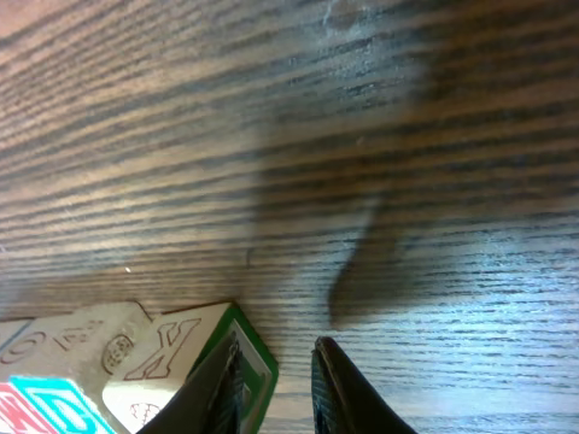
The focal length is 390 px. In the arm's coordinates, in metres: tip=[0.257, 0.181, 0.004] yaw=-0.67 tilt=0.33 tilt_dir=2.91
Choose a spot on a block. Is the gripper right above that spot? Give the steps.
Block: pixel (142, 386)
Spot straight below the gripper: (289, 319)
Offset right in the image ≈ -0.030 m
Offset up in the image ≈ -0.006 m
Image right, in the arm's axes = (cos(yaw), sin(yaw)) = (cos(-0.67), sin(-0.67)) = (0.784, -0.621)
Image up, in the arm's axes = (-sin(yaw), cos(yaw)) = (0.621, 0.784)
Move = offset right × image right + offset up × image up = -0.030 × (0.784, -0.621) + (-0.006) × (0.621, 0.784) = (-0.027, 0.014) m
Target = tip + move = (0.257, 0.181) + (-0.027, 0.014) = (0.230, 0.195) m
Distance to move = √((-0.027)² + 0.014²) = 0.030 m
Lined up (within 0.02 m)? 0.030 ≥ 0.02, so no
